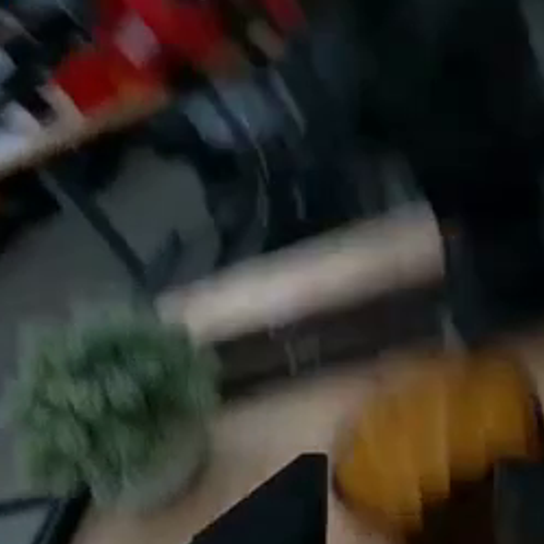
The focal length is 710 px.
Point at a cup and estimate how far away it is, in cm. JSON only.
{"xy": [442, 435], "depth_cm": 27.9}
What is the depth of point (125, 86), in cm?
200.8
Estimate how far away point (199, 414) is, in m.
0.468
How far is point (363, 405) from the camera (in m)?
0.494
